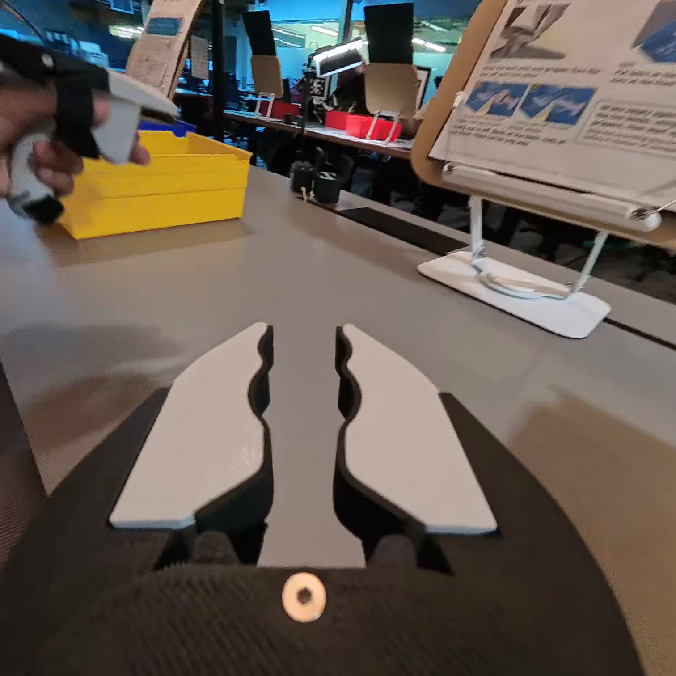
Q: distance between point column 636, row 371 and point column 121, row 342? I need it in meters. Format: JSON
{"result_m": 0.505}
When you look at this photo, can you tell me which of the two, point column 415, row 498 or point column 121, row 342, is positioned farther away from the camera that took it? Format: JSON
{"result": "point column 121, row 342"}
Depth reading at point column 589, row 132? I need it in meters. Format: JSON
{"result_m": 0.383}
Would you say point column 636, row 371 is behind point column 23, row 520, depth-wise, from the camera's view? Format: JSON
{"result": true}
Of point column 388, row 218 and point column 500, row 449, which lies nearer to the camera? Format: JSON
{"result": "point column 500, row 449"}
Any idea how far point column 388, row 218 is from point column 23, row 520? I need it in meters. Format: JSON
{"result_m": 0.729}
